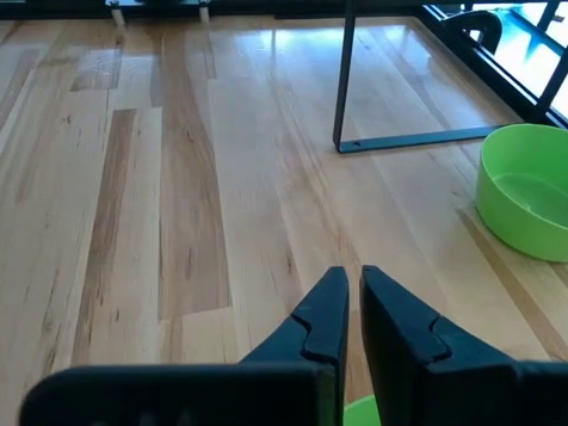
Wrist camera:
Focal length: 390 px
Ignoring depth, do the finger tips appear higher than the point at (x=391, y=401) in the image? yes
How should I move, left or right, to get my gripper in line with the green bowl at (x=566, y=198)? right
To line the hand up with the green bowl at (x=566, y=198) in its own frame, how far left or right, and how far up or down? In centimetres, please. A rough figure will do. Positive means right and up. [20, -4]
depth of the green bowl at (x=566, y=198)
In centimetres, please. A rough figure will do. 32
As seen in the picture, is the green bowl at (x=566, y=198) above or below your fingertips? above
